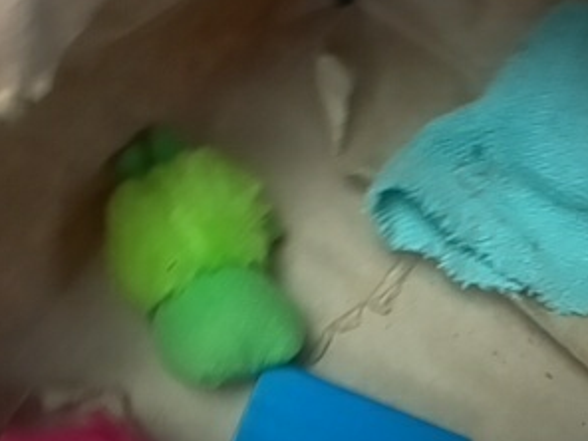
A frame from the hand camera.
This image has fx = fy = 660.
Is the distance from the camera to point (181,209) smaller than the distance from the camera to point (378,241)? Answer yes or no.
Yes
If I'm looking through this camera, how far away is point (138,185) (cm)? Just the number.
17.2
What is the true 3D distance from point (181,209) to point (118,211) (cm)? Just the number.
1.7
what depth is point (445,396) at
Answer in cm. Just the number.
19.4
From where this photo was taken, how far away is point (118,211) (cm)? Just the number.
17.1
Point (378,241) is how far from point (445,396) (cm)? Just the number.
5.2
